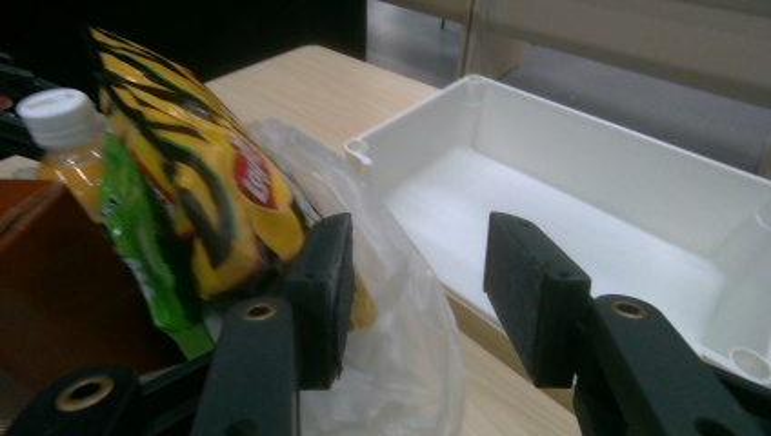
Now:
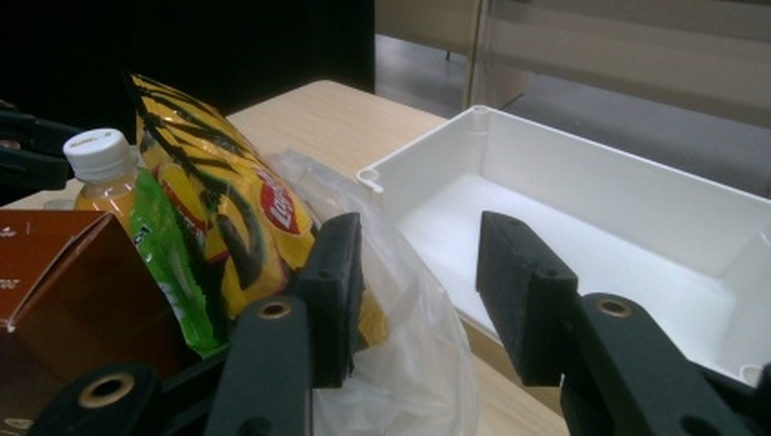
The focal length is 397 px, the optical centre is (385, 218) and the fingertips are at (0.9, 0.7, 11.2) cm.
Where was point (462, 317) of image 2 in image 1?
[448, 293]
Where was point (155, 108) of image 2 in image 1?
[116, 66]
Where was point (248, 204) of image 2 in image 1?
[217, 176]
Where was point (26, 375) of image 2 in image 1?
out of view
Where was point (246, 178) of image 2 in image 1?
[216, 147]
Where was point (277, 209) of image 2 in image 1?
[251, 182]
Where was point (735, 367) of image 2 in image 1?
[724, 348]
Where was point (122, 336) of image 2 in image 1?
[84, 317]
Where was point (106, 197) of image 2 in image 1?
[71, 164]
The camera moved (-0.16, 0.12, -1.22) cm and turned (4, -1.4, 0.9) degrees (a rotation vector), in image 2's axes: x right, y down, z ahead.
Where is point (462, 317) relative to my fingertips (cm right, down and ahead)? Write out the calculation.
Match in image 1: (448, 293)
Lens distortion: small
With the camera's turn undone = (448, 293) rotated by (-4, 1.4, -0.9) degrees = (460, 321)
Parallax in y = 321 - 317 = 4 px, too small to triangulate
Estimated depth ~ 29.1 cm
Right of the camera = (x - centre x) * depth / focal length = (462 - 385) * 29.1 / 397 = 5.6 cm
Down from the camera = (y - centre y) * depth / focal length = (317 - 218) * 29.1 / 397 = 7.3 cm
From the fingertips = (right, down, depth) - fingertips = (5.6, 7.3, 29.1) - (0.9, 0.7, 11.2) = (4.7, 6.6, 17.9) cm
Is that point where the fingertips would close? no
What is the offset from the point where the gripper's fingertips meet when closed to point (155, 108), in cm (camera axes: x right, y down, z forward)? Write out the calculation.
Match in image 1: (116, 66)
Lens distortion: small
With the camera's turn undone = (116, 66) rotated by (-4, 1.4, -0.9) degrees = (134, 103)
Parallax in x = 134 - 155 = -21 px
Pixels from centre = 134 - 385 = -251 px
Depth = (focal length * move right - pixels from centre * move ahead) / parallax = (397 * (-0.16) - (-251) * (-1.22)) / (-21) = (-63.52 - 306.22) / (-21) = -369.74 / (-21) = 17.6 cm
Right of the camera ~ -10.3 cm
Down from the camera ~ -5.0 cm
From the fingertips = (right, down, depth) - fingertips = (-10.3, -5.0, 17.6) - (0.9, 0.7, 11.2) = (-11.2, -5.7, 6.4) cm
Is that point where the fingertips would close? no
